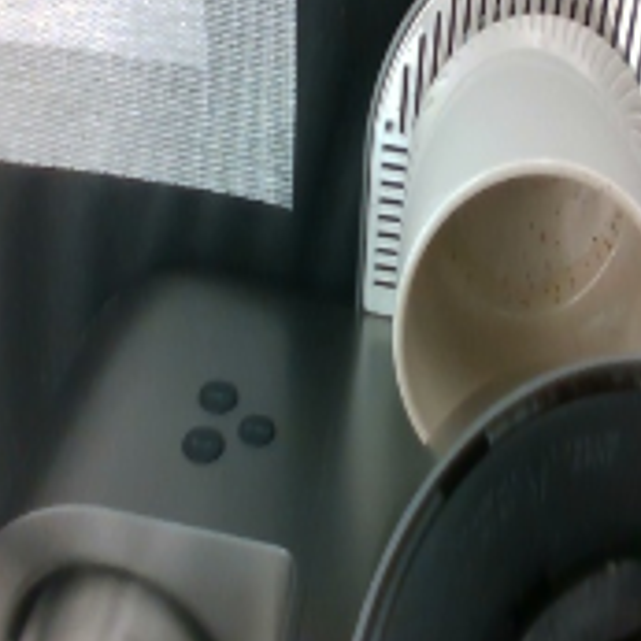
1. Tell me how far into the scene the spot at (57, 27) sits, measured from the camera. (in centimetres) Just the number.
42.3
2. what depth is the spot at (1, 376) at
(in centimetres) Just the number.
49.8
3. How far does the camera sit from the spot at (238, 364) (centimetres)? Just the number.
39.3
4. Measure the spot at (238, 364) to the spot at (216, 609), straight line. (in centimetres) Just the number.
7.8
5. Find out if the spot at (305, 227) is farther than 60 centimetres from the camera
no
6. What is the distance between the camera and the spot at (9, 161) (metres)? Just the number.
0.452
